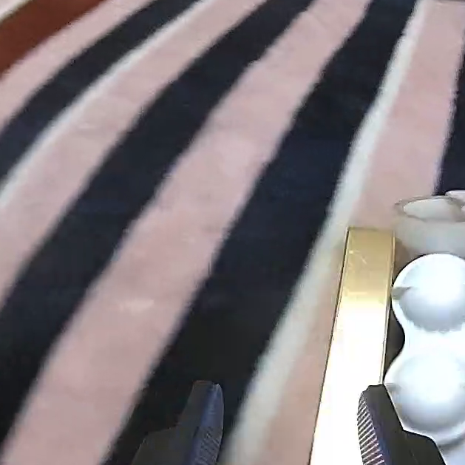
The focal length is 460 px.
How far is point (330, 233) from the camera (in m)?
0.17
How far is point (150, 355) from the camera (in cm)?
14.6
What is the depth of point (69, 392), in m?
0.14
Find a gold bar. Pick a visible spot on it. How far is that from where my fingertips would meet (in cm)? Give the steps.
Where the fingertips would meet: pixel (286, 407), depth: about 12.9 cm
Gold bar: pixel (367, 267), depth: about 15.2 cm
Ahead = object depth - fingertip depth = 15.2 - 12.9 = 2.3 cm
Right of the fingertips: about 2.7 cm
Down from the fingertips: about -4.1 cm
Total distance = sqrt(ahead^2 + right^2 + down^2) = sqrt(2.3^2 + 2.7^2 + (-4.1)^2) = 5.4 cm
